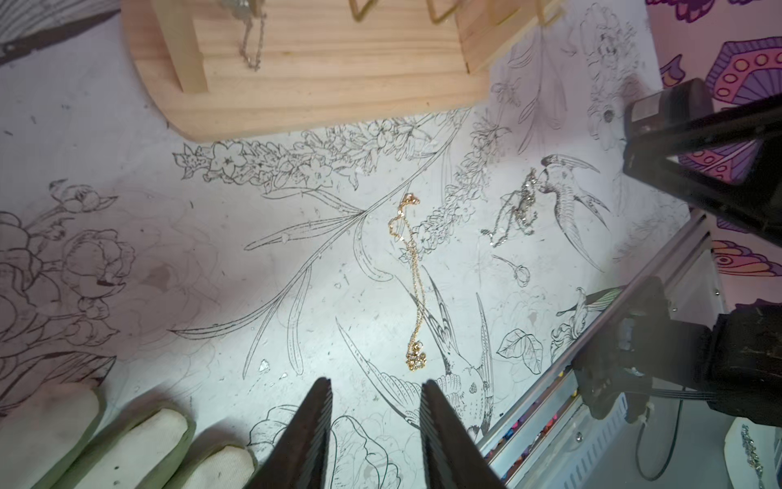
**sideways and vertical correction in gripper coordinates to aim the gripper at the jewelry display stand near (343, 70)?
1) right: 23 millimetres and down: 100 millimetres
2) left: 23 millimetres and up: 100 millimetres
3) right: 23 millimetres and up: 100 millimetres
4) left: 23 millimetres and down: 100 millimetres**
2)

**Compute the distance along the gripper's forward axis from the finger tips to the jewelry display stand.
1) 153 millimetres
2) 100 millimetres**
1)

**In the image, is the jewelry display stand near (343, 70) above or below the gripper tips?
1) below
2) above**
2)

